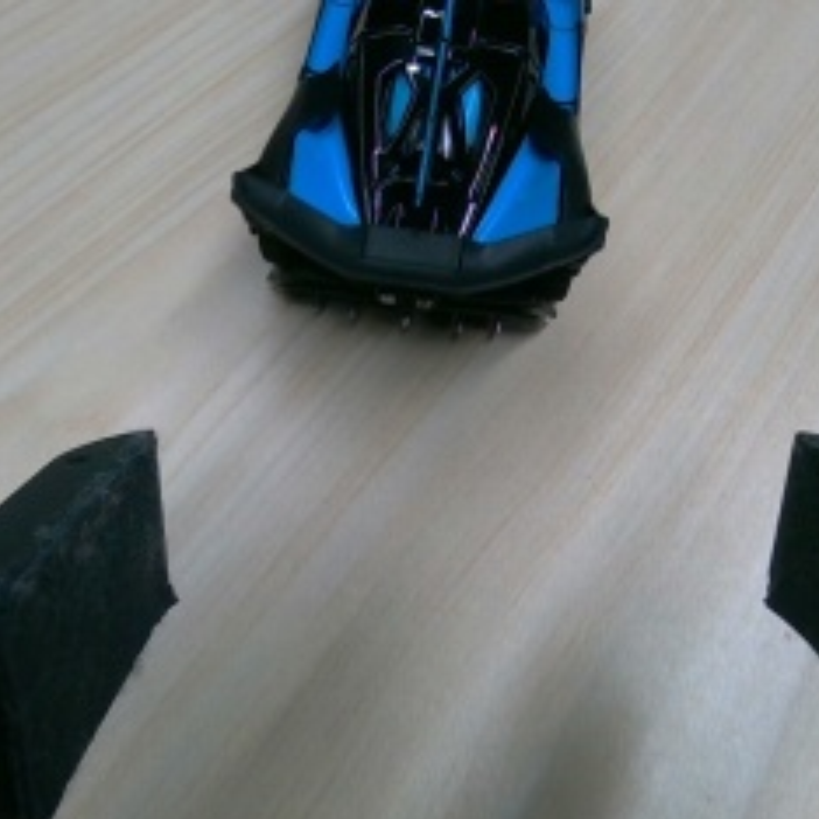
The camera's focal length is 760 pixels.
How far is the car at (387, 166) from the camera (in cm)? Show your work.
Physical span ~ 6.5 cm
Edges: (253, 166), (586, 166)
Apparent span = 586 - 253 = 333 px
Depth = focal length * physical span / apparent span = 760 * 6.5 / 333 = 14.8 cm
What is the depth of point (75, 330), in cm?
16.2
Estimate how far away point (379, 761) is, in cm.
12.3
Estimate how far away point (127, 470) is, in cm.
7.8
